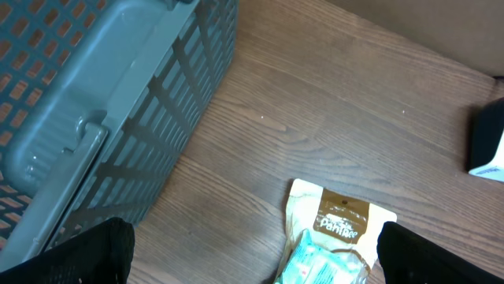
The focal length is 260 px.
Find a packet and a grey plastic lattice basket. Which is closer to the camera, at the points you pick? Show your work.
Packet: at (335, 222), depth ~ 35.0 cm
Grey plastic lattice basket: at (114, 65), depth ~ 42.0 cm
Depths: 35.0 < 42.0
Closer to the camera: packet
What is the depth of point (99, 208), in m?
0.197
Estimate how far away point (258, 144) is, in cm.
41.7
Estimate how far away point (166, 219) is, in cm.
39.1
